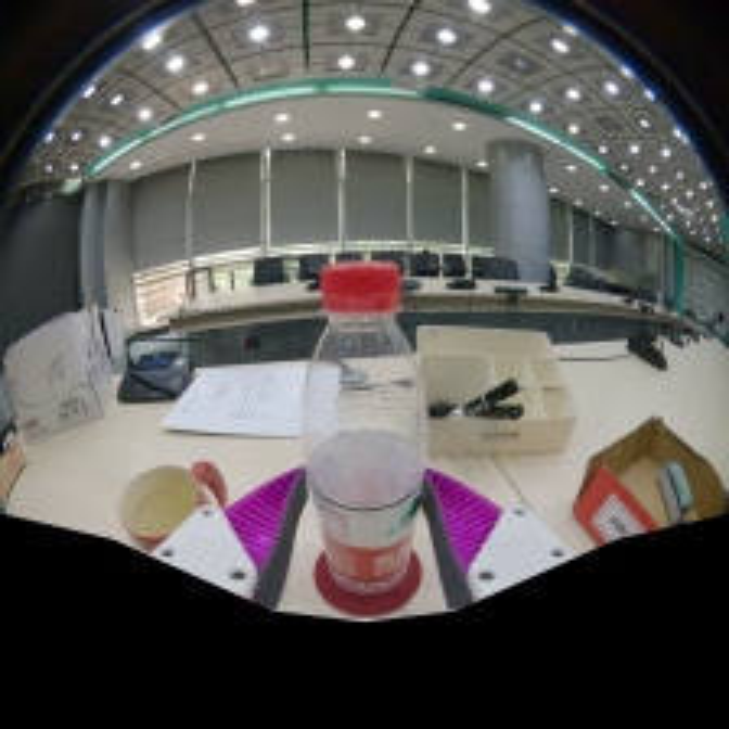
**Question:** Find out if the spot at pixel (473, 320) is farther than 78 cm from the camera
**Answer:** Yep.

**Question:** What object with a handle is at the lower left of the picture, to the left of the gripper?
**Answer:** A mug

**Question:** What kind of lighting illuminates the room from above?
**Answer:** Many small bright ceiling lights illuminate the room.

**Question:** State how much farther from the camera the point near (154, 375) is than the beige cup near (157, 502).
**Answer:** Roughly 32 cm.

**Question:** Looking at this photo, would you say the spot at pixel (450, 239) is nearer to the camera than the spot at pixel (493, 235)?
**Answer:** Nope.

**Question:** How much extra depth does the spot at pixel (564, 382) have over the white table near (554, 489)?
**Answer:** Roughly 8 cm.

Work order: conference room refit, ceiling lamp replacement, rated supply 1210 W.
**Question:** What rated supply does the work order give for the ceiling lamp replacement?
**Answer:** The work order gives a rated supply of 1210 W.

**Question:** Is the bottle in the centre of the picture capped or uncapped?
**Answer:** The bottle is capped.

